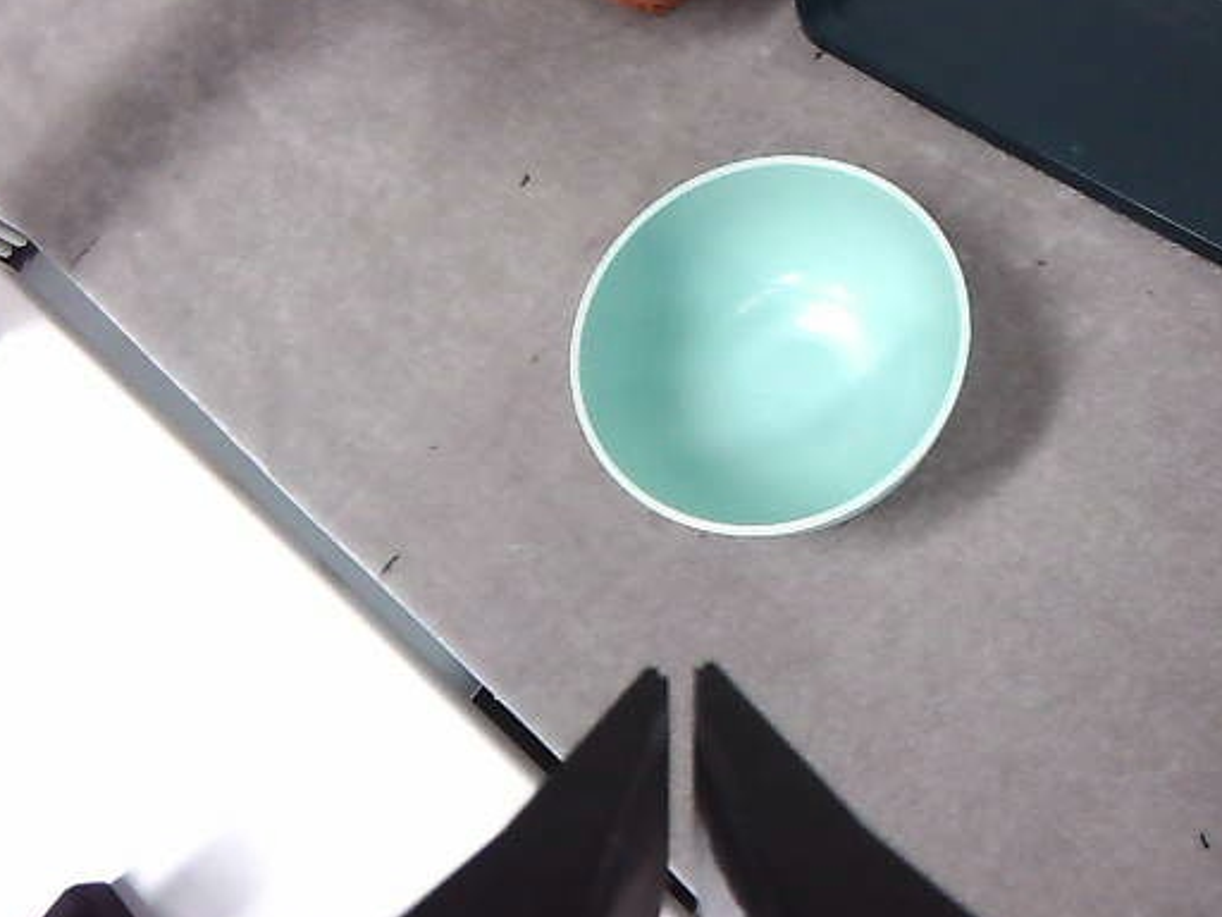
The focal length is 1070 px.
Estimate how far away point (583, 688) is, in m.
0.359
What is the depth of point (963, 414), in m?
0.351
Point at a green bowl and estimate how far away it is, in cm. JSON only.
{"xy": [774, 342], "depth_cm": 37.0}
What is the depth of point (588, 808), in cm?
8.9
